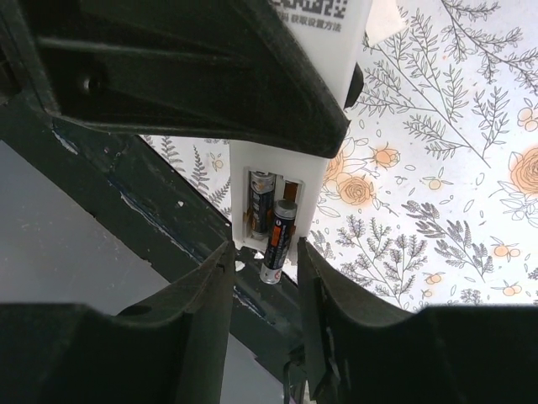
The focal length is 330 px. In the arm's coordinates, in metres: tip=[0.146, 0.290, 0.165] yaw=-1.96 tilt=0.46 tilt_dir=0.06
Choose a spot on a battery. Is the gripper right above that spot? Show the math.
Battery: at (279, 241)
Spot straight below the gripper: (266, 246)
Offset right in the picture ≈ 0.006 m
Offset up in the picture ≈ 0.005 m
Picture right, in the arm's axes = (cos(yaw), sin(yaw)) = (cos(-1.96), sin(-1.96)) = (-0.379, -0.925)
Picture up, in the arm's axes = (-sin(yaw), cos(yaw)) = (0.925, -0.379)
Move = offset right × picture right + offset up × picture up = 0.006 × (-0.379, -0.925) + 0.005 × (0.925, -0.379) = (0.002, -0.007) m
Goal = tip + move = (0.146, 0.290) + (0.002, -0.007) = (0.148, 0.283) m
Length of the move = √(0.002² + (-0.007)²) = 0.007 m
Lined up (within 0.02 m)? 0.007 < 0.02, so yes
